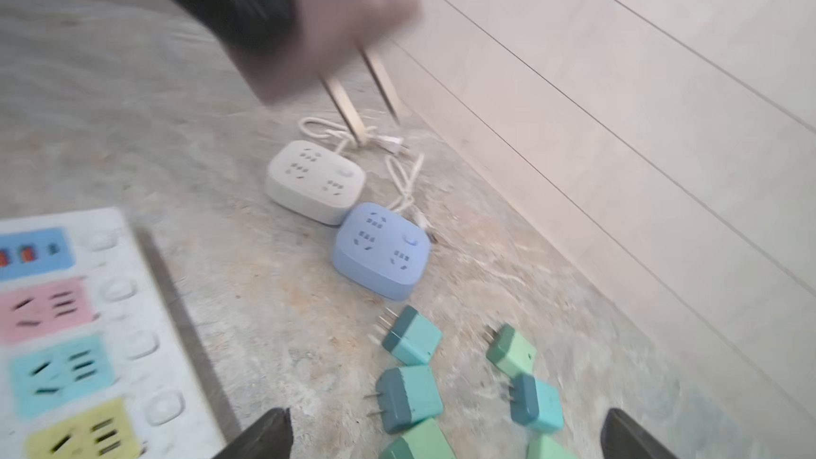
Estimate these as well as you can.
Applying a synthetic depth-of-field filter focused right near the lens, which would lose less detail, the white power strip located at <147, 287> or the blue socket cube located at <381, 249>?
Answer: The white power strip.
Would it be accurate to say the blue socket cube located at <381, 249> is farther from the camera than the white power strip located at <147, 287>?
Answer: Yes.
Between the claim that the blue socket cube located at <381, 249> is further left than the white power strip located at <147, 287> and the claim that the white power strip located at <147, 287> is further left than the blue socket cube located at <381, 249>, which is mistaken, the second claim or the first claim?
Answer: The first claim.
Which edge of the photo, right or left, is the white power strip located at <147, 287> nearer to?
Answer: Left.
